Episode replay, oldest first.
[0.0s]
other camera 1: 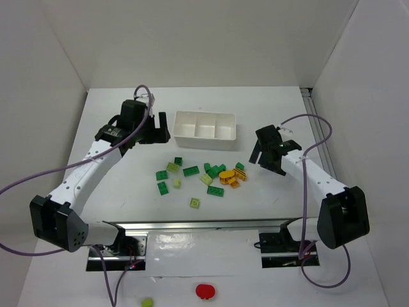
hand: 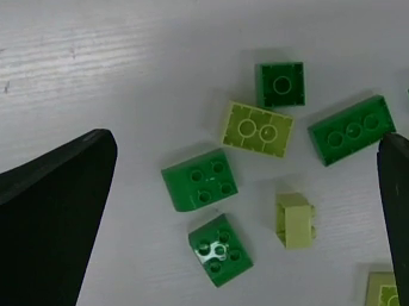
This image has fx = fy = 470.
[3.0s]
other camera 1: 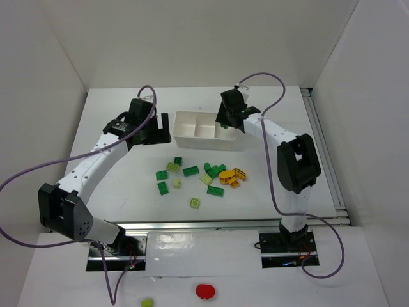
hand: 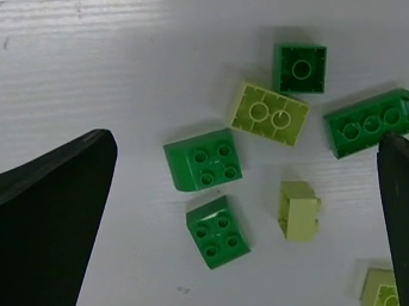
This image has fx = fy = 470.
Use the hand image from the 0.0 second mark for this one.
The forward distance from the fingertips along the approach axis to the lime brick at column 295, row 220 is 5.8 centimetres.
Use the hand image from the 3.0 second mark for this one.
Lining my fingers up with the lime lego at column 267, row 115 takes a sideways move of 1.2 centimetres to the right.
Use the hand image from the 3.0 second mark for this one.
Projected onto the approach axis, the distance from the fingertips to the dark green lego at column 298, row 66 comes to 12.6 centimetres.
